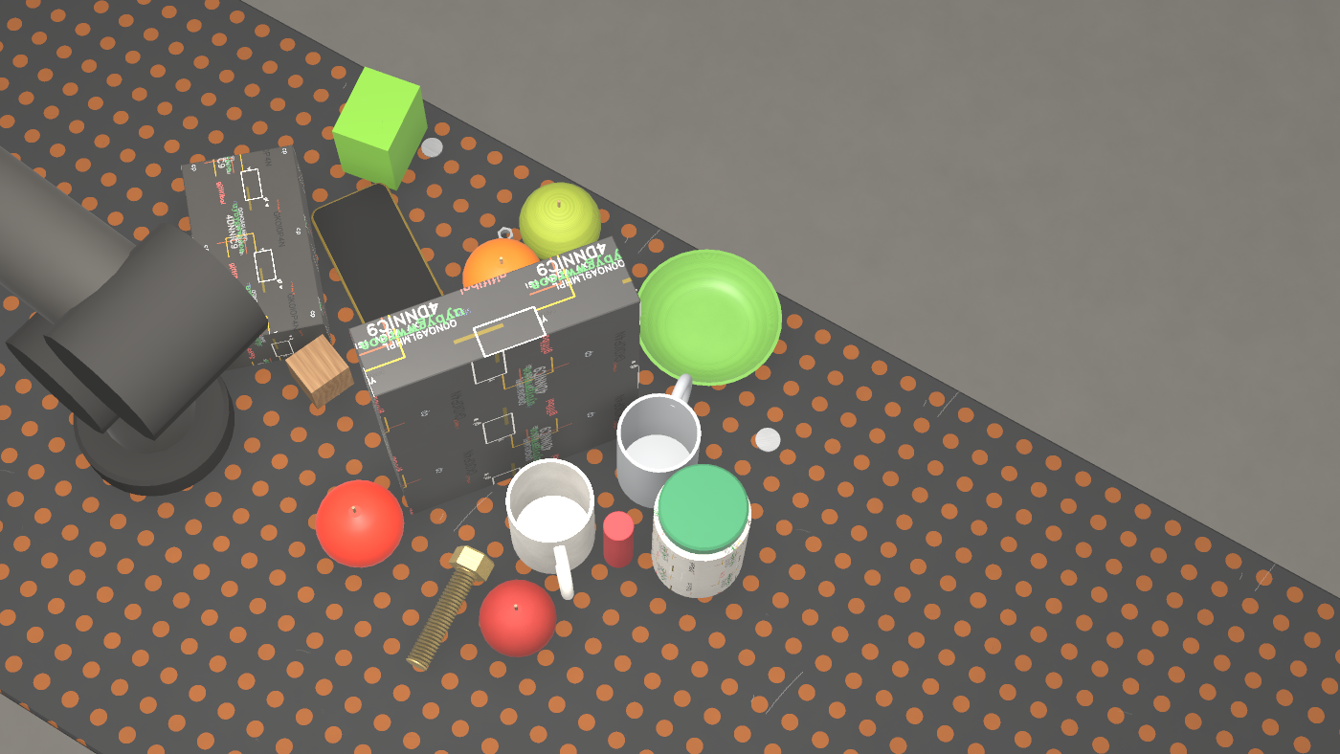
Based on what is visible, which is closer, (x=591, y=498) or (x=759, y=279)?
(x=591, y=498)

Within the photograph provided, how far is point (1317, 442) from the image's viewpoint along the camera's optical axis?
2.556 metres

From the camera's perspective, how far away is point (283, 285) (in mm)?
1716

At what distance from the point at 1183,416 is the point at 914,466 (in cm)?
94.5

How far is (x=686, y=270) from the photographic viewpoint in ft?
5.846

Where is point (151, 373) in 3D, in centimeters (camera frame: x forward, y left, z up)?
(129.8, 33.9, 0.2)

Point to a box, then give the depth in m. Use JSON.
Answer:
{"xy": [503, 372], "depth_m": 1.498}

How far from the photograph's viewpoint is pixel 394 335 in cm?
146.1

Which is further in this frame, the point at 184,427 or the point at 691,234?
the point at 691,234

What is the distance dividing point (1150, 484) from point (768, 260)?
0.573 meters

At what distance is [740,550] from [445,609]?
0.254 meters

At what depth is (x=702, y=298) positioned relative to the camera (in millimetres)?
1783

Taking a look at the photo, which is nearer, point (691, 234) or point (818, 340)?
point (818, 340)

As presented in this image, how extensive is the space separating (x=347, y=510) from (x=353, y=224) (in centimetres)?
29.7

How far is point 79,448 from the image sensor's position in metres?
1.687

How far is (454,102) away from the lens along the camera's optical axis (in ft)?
8.882

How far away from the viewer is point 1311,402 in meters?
2.576

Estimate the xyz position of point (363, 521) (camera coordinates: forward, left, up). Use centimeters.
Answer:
(163.3, 25.2, -11.9)
